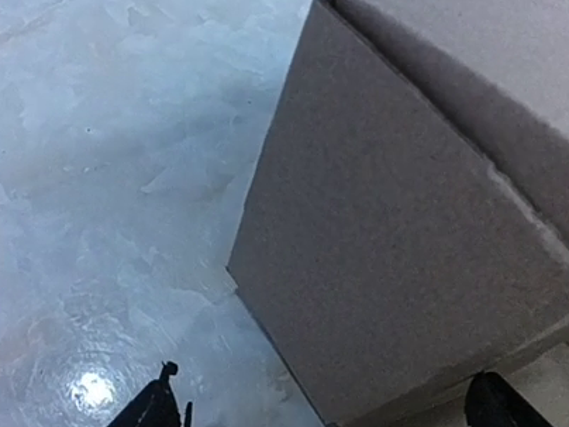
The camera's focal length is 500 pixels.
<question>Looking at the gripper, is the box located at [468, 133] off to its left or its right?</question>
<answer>To reach the box located at [468, 133], the hand has to go right.</answer>
